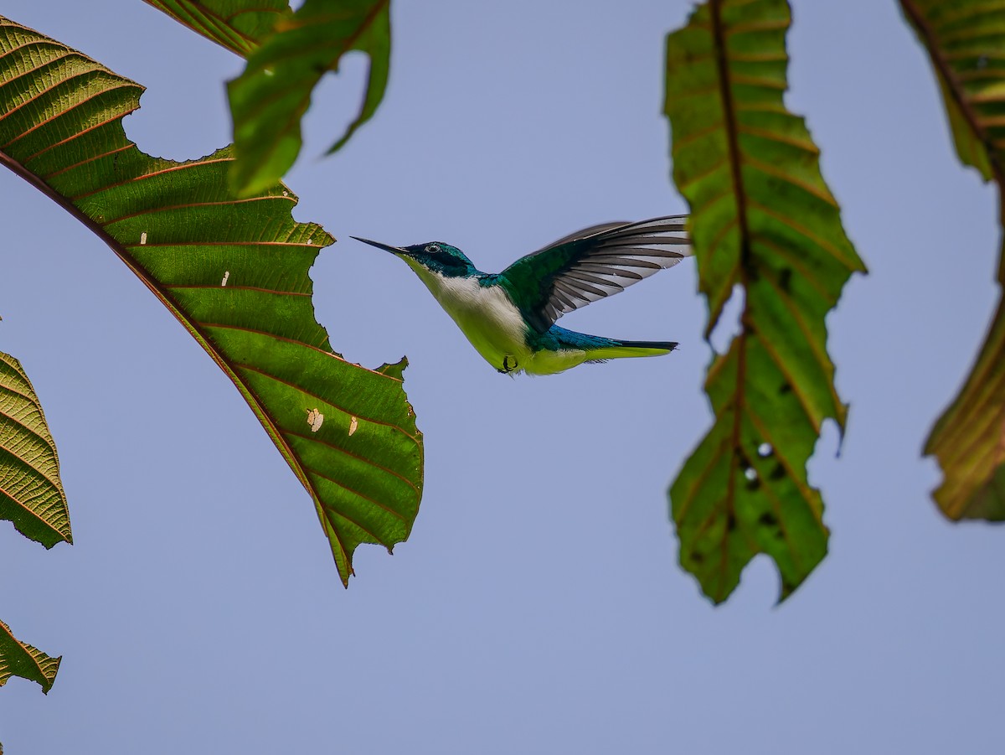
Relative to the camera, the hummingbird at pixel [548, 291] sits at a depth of 534 mm.
